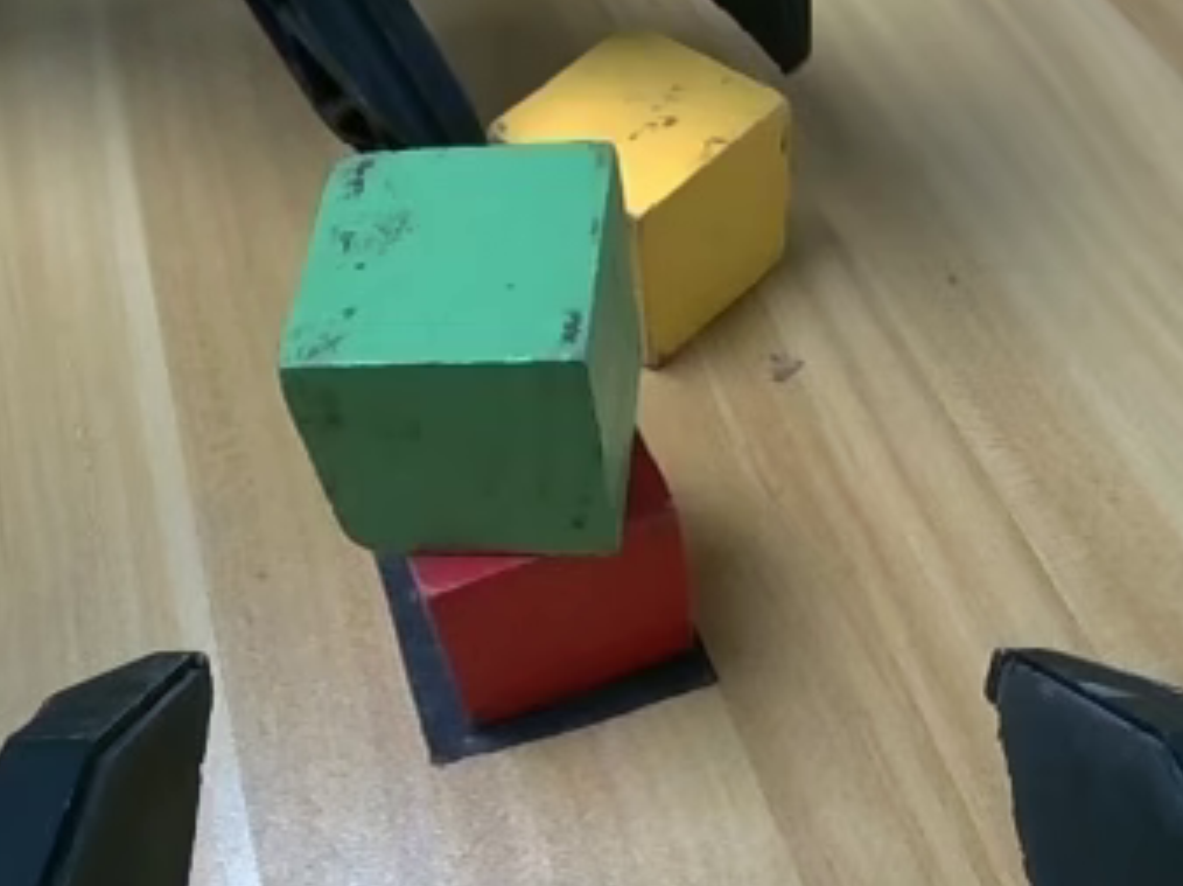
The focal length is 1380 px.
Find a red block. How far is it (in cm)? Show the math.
Pixel: (533, 628)
Opposite edges: (439, 634), (679, 538)
Size in the image = √((679 - 439)² + (634 - 538)²) = 258 px
Actual size ≈ 3.9 cm
Distance from the camera = focal length × actual size / size in the image = 1380 × 3.9 / 258 = 20.9 cm
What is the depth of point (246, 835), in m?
0.22
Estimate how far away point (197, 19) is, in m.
0.35
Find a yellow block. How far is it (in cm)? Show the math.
Pixel: (698, 131)
Opposite edges: (592, 49), (750, 281)
Size in the image = √((750 - 592)² + (281 - 49)²) = 281 px
Actual size ≈ 5.3 cm
Distance from the camera = focal length × actual size / size in the image = 1380 × 5.3 / 281 = 26.0 cm
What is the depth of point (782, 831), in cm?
20.8
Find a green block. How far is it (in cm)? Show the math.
Pixel: (463, 323)
Opposite edges: (460, 148), (460, 548)
Size in the image = 548 - 148 = 400 px
Actual size ≈ 5.5 cm
Distance from the camera = focal length × actual size / size in the image = 1380 × 5.5 / 400 = 19.0 cm
